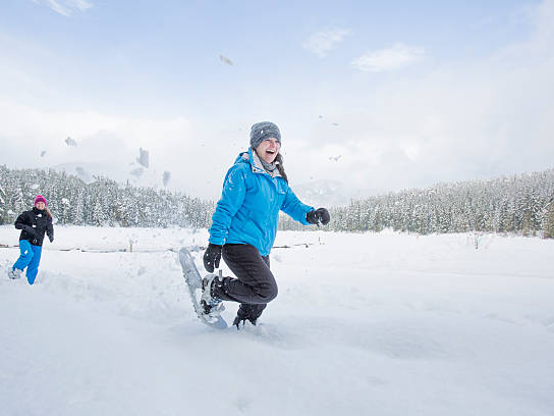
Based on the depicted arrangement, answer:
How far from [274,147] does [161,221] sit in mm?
61737

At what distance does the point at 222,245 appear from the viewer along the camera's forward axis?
2.55 m

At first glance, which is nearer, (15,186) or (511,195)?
(15,186)

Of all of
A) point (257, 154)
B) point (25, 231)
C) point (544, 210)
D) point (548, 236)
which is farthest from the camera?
point (544, 210)

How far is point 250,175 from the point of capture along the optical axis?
8.98 ft

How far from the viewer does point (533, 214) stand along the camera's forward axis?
172ft

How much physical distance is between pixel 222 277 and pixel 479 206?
83.6 meters

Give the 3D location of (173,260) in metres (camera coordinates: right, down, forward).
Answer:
(-2.40, 1.22, 6.81)

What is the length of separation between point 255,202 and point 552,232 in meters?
52.3

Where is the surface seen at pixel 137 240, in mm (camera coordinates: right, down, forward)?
(-16977, 3914, 35932)

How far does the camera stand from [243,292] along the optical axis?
2.59 metres

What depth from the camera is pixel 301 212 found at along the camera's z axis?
3.30 m

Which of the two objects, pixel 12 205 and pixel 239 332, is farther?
pixel 12 205

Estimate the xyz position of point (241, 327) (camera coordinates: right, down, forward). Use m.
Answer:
(-0.33, 1.12, 2.72)

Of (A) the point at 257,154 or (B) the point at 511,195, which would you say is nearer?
(A) the point at 257,154

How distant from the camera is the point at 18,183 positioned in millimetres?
60886

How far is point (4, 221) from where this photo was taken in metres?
45.0

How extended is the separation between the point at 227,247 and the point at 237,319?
0.78 m

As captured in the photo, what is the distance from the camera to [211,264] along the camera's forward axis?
98.7 inches

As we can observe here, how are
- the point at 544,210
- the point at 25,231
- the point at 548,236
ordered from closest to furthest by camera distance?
1. the point at 25,231
2. the point at 548,236
3. the point at 544,210

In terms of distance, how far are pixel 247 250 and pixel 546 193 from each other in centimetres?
8003

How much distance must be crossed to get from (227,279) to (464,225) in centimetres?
7822

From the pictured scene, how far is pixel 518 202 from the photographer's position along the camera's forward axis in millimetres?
56349
